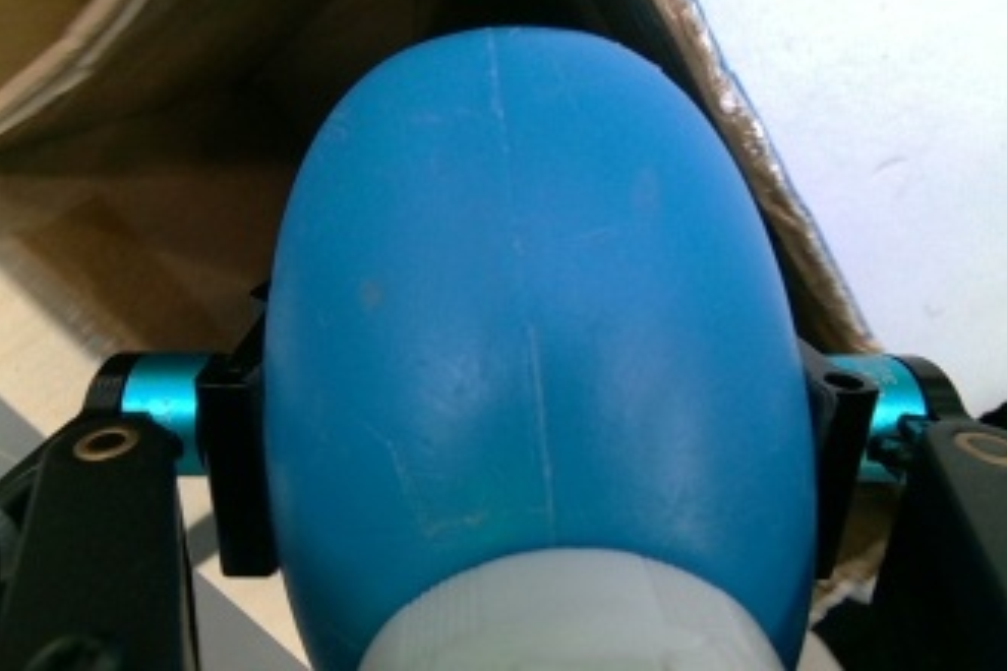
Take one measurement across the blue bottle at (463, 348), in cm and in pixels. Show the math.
Actual span ≈ 6.0 cm
Opposite edges: (266, 350), (797, 346)
Span in pixels = √((797 − 266)² + (350 − 346)²) = 531 px
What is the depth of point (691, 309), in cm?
6.8
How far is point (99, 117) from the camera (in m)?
0.127
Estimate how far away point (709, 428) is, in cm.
6.6
